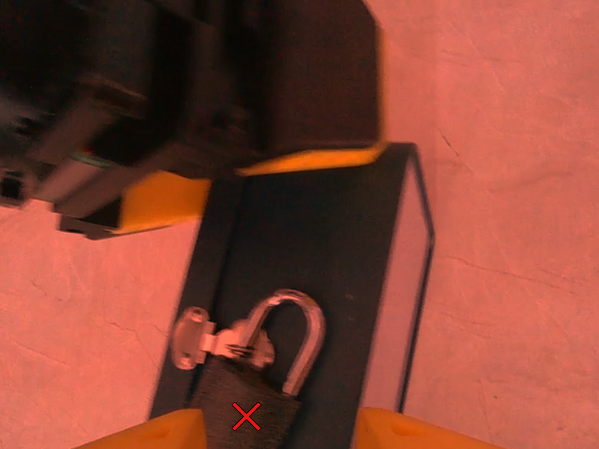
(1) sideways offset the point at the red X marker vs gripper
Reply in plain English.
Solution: 0.009m to the left, approximately.
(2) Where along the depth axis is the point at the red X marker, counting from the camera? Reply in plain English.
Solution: 0.133m from the camera.
